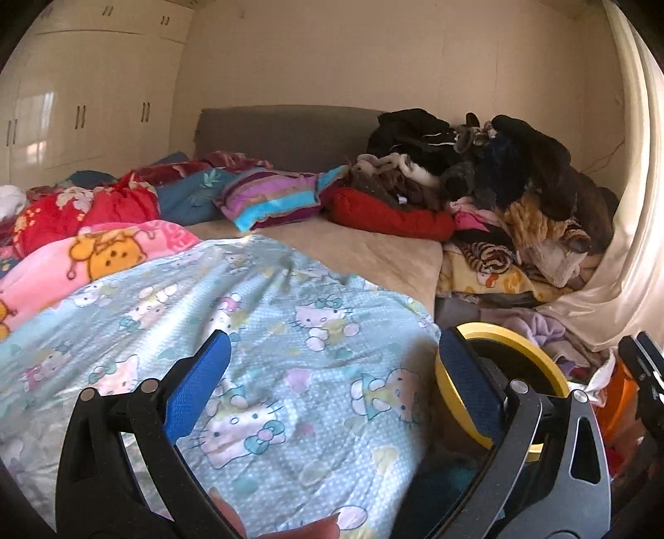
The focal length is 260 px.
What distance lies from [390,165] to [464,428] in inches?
39.75

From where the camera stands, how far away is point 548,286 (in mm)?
754

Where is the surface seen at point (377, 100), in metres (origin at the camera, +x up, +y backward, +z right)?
(1.169, -1.531, 0.328)

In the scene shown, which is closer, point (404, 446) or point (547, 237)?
point (404, 446)

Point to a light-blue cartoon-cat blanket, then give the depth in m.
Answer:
[249,353], 0.327 m

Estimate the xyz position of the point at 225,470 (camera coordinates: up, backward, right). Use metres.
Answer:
(-0.195, -0.165, -0.101)

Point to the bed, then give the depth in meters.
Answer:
(374, 253), 0.749 meters

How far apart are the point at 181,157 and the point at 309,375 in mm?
1706

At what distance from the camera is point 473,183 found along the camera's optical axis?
2.887ft

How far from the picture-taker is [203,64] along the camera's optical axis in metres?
1.841

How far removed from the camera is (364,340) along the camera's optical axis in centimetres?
38.1

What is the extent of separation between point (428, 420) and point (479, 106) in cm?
186.3

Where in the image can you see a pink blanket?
(83, 257)

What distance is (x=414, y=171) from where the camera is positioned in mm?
1001

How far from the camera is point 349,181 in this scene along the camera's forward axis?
100.8cm

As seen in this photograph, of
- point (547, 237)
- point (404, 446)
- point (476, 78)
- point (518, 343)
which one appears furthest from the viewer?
point (476, 78)

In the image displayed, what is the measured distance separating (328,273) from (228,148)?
173.2cm

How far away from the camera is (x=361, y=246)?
0.786 metres

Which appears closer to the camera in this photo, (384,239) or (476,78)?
(384,239)

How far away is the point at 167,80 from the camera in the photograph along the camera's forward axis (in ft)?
6.176
